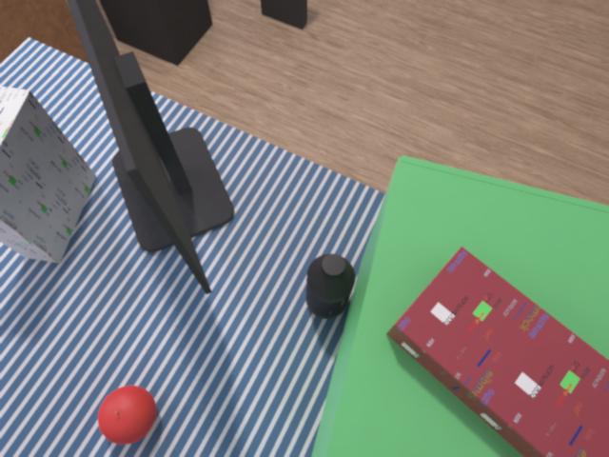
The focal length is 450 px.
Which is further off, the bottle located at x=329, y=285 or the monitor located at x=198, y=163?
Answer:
I think the monitor.
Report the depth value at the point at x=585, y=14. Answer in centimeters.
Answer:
The camera is 220.7 cm from the point at x=585, y=14.
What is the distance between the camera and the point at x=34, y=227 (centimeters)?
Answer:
66.9 cm.
